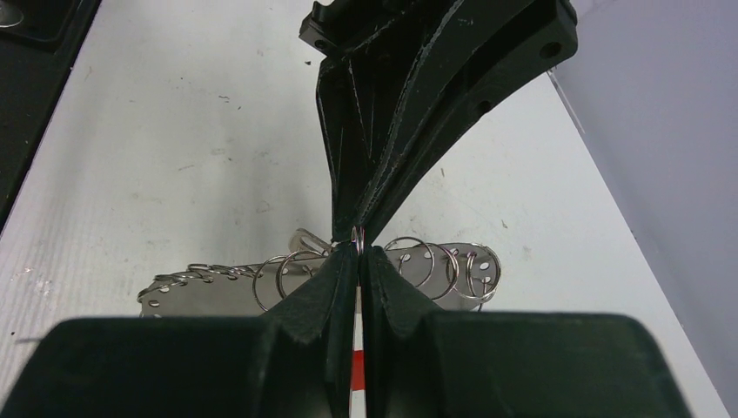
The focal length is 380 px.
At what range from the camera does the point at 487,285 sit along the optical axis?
0.159m

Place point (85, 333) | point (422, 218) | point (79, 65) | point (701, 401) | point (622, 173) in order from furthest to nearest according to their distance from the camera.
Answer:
point (622, 173)
point (701, 401)
point (422, 218)
point (79, 65)
point (85, 333)

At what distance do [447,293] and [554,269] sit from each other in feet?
1.095

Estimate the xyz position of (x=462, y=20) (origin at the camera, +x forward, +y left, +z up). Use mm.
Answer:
(126, -32, 63)

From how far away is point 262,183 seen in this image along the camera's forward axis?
306 mm

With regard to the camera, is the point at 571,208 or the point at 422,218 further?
the point at 571,208

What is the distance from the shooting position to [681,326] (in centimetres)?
50.7

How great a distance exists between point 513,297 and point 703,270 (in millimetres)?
351

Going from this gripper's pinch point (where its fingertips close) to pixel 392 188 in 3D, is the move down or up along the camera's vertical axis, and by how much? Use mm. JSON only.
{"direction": "up", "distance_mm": 27}

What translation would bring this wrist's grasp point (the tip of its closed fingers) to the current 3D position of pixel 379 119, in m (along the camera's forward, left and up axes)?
(0.009, -0.008, 0.055)

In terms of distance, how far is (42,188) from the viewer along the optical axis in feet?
0.752

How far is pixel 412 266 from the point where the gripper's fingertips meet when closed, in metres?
0.023

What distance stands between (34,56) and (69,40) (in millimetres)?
29

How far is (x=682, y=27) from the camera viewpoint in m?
0.582

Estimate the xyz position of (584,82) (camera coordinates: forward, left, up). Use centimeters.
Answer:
(72.4, -42.2, 24.4)

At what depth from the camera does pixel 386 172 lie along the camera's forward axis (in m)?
0.152

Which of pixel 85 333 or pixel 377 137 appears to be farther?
pixel 377 137

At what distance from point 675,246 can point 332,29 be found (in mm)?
622

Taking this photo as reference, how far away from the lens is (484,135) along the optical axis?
0.513 metres

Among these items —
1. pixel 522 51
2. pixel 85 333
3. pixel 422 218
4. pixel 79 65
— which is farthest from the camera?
pixel 422 218

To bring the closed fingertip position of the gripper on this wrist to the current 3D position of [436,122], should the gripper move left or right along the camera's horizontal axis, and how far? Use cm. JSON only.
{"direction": "right", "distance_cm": 3.1}

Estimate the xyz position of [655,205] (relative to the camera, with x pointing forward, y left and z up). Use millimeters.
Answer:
(583, -452, 5)

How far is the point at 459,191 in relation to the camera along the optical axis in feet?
1.387

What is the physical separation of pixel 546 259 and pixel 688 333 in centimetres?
26.1

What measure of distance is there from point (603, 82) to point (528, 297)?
52.0cm

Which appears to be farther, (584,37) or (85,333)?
(584,37)

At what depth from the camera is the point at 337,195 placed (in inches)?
6.66
